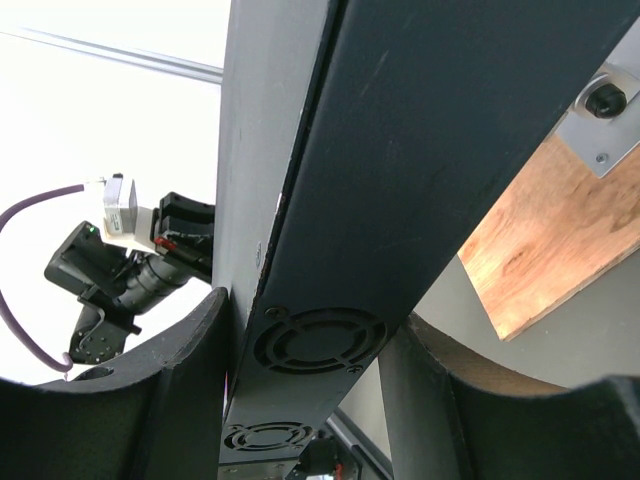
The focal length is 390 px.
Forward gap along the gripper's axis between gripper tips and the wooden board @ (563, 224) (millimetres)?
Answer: approximately 156 mm
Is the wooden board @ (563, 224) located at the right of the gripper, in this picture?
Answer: yes
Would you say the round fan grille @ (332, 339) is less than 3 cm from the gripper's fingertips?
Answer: no
